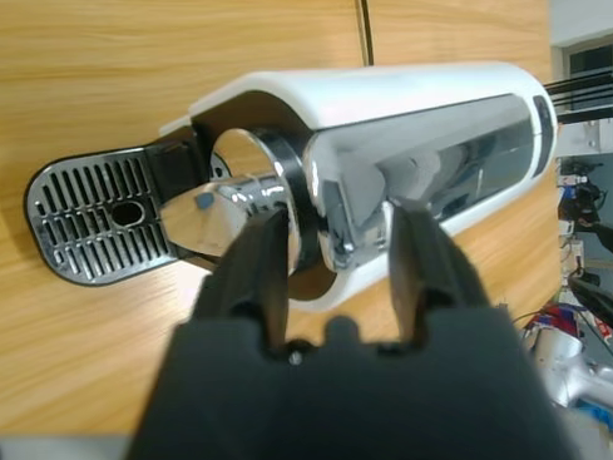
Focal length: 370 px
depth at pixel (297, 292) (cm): 16.5
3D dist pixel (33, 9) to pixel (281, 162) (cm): 22.4
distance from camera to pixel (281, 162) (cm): 13.4
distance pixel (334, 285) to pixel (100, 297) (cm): 20.6
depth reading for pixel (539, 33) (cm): 72.0
